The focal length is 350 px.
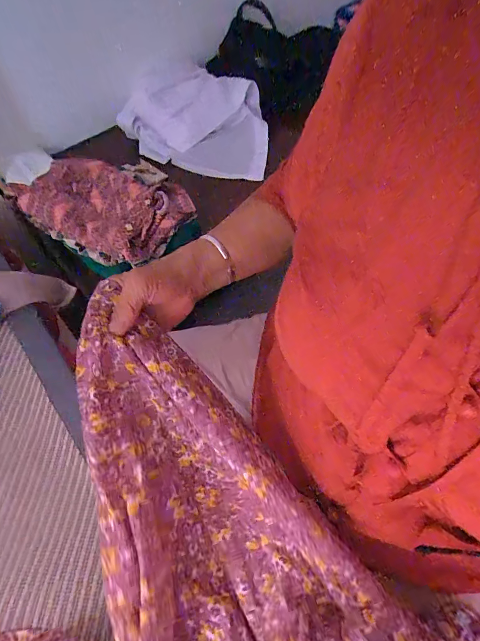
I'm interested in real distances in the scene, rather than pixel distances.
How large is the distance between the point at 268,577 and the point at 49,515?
9.88 inches

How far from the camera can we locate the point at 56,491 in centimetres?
41.1

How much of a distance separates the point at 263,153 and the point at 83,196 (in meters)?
0.46

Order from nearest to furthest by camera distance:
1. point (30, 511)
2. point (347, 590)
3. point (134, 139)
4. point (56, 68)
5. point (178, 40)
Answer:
point (347, 590), point (30, 511), point (56, 68), point (178, 40), point (134, 139)

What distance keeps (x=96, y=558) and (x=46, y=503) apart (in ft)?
0.28

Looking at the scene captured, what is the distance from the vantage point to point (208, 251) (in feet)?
1.30

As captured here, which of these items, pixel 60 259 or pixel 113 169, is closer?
pixel 60 259

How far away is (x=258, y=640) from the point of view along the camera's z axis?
33.2 cm

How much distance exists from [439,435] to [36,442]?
43.9cm

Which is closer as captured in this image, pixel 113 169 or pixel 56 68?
pixel 56 68

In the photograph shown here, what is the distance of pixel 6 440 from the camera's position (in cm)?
43.9

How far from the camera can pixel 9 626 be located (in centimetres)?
34.4

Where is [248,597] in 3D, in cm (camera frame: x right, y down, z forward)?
(0.8, 27.1, 34.5)

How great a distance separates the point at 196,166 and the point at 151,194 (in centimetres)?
24.0

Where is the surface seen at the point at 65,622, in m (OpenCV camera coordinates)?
(-0.170, 0.295, 0.345)

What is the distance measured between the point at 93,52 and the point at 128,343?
0.41 metres

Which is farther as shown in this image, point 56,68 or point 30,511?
point 56,68

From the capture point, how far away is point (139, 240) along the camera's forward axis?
1.800ft

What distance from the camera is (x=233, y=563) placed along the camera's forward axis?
350 mm

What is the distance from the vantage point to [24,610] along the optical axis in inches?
13.82

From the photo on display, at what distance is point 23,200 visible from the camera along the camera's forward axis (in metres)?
0.56

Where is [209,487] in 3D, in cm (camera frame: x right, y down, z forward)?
(-3.1, 16.6, 35.2)

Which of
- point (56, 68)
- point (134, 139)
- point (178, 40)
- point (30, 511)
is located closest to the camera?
point (30, 511)
